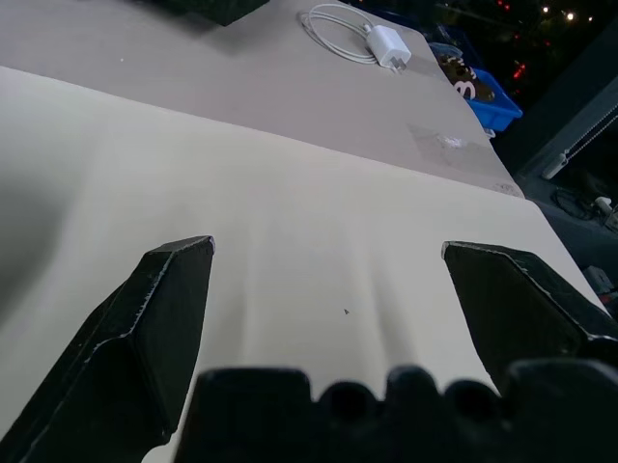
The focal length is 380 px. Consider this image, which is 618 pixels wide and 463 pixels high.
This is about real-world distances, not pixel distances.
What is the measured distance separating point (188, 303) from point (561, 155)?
1009mm

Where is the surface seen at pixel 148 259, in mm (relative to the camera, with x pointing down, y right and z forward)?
(6, -31, 75)

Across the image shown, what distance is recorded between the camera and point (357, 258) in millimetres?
202

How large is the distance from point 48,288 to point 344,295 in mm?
122

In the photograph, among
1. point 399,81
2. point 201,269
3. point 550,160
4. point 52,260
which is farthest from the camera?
point 550,160

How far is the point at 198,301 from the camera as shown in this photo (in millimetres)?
90

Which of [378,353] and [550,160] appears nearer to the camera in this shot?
[378,353]

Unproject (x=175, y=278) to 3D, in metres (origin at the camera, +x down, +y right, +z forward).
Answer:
(0.009, -0.025, 0.074)

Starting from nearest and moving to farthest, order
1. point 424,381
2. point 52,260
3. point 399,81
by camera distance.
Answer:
point 424,381
point 52,260
point 399,81

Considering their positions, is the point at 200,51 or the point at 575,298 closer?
the point at 575,298

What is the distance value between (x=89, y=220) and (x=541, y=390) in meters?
0.17

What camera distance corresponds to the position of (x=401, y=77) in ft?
1.43

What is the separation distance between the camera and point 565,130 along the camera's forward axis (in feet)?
2.73

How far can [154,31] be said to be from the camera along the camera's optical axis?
296 millimetres

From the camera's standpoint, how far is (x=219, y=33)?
1.090ft

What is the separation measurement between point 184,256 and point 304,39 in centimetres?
38.3

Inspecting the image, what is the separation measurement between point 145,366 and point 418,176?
27.7 cm

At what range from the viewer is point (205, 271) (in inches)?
3.94

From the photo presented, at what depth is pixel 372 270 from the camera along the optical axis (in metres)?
0.20

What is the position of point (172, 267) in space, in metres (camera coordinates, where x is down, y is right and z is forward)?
(0.007, -0.025, 0.073)

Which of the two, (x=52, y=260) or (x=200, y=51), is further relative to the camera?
(x=200, y=51)

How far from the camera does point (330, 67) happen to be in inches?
14.98
